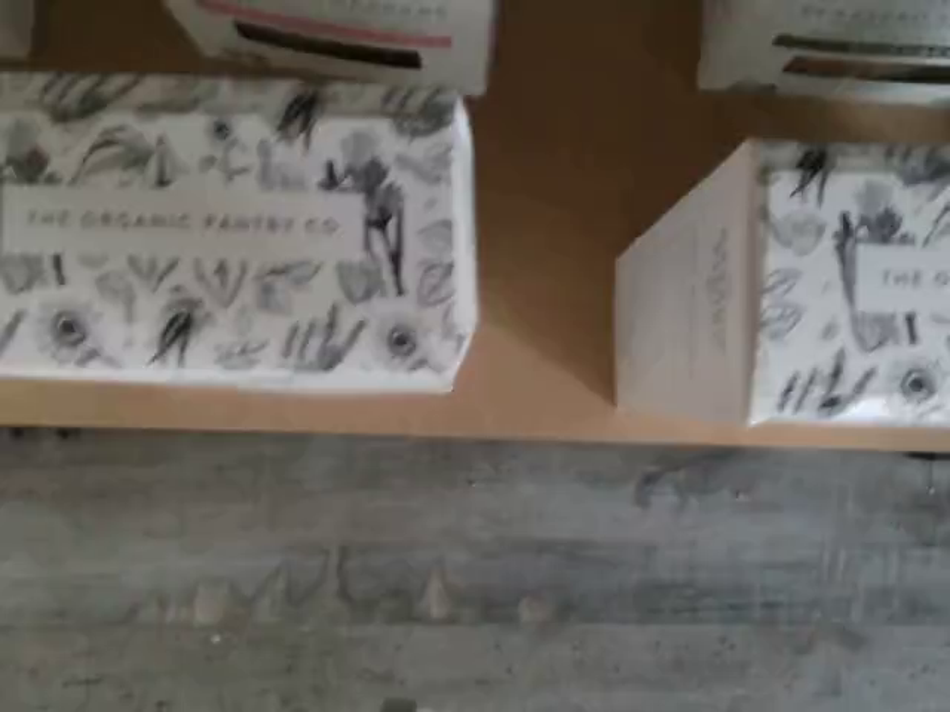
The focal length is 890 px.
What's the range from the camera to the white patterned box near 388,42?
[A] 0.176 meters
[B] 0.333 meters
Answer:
[B]
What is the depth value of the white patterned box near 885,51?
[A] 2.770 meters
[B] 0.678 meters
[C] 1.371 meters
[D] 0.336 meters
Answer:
[D]
